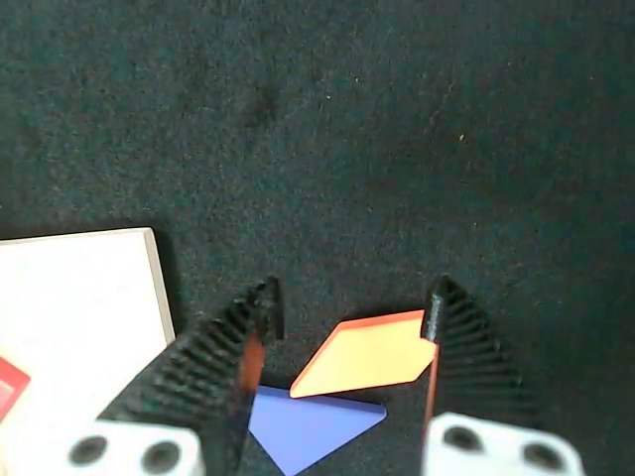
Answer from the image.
distance camera to the purple-blue triangle @ (313, 426):
17.4 cm.
farther one between the spot at pixel (588, 350) and the spot at pixel (448, 40):
The spot at pixel (588, 350).
distance camera to the orange parallelogram @ (364, 354):
16.6 cm.
the spot at pixel (460, 297) depth value:
11.9 cm.
